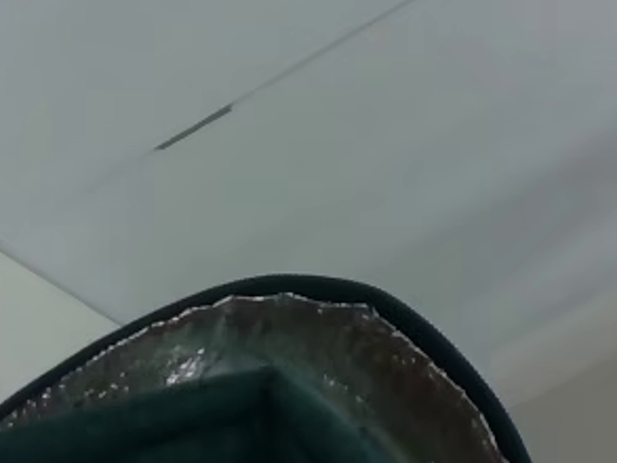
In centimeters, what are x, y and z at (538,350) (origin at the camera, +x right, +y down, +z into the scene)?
(24.6, 12.9, 140.8)

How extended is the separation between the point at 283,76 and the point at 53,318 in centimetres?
18.9

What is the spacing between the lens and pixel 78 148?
2.015 feet

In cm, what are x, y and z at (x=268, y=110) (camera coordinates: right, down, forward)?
(-2.1, -6.3, 66.6)

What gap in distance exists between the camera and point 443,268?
101.9 centimetres

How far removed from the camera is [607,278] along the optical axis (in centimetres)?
126.7

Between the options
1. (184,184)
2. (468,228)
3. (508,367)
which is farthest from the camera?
(508,367)

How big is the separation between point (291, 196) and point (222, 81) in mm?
166

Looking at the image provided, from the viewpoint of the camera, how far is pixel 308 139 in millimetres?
717

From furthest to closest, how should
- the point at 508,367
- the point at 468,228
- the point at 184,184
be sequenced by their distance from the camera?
the point at 508,367
the point at 468,228
the point at 184,184

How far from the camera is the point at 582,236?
1110 millimetres

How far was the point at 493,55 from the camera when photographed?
28.81 inches

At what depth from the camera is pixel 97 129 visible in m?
0.607

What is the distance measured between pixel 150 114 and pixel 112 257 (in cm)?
14.3

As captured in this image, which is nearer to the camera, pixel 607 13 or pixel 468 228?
pixel 607 13

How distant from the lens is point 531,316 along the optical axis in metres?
1.272

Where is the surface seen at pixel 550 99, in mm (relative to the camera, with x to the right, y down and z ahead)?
(151, -82, 824)

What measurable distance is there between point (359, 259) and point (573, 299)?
16.94 inches

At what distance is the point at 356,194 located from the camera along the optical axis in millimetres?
817

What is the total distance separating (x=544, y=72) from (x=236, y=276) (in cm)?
23.2

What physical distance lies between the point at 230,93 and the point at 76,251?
0.140 meters

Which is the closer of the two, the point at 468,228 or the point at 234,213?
the point at 234,213
